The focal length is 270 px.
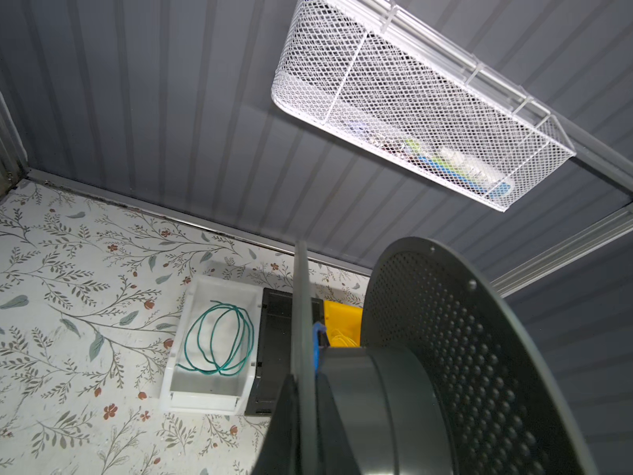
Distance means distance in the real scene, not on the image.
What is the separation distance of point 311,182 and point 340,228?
150 mm

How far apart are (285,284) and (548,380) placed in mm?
543

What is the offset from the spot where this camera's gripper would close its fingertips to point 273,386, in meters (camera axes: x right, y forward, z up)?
(-0.071, 0.367, -0.192)

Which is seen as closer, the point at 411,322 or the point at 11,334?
the point at 411,322

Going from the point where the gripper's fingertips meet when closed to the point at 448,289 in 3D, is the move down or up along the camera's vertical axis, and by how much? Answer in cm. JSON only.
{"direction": "up", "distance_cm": 3.1}

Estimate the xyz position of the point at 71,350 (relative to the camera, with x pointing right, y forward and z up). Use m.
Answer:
(-0.358, 0.370, -0.155)

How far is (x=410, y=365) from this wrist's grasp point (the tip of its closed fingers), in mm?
64

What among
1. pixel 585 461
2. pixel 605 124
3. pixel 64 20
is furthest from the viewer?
pixel 605 124

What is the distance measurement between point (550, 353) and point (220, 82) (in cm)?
91.1

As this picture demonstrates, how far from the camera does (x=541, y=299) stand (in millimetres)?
726

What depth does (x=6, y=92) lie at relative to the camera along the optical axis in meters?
0.408

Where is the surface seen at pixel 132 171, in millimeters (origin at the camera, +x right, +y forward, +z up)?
(-377, 525, 126)

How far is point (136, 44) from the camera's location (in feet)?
1.207

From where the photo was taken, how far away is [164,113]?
1.445ft

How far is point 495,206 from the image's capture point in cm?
41.9

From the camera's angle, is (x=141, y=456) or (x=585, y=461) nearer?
(x=585, y=461)

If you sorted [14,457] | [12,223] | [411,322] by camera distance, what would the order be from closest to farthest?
[411,322]
[14,457]
[12,223]

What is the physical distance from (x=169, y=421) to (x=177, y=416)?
1.2 cm

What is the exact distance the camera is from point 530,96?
0.406 meters

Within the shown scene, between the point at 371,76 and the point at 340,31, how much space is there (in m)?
0.055

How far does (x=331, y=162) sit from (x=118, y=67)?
0.367 metres

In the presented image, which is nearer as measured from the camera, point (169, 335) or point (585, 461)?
point (585, 461)

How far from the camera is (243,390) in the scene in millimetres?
388

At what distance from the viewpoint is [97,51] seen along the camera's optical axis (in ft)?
1.223

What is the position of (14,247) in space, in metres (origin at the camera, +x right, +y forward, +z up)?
(-0.492, 0.407, -0.016)

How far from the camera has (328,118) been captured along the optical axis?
1.037ft

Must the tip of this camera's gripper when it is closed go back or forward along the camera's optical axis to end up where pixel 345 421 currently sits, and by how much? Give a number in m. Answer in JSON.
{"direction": "forward", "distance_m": 0.019}
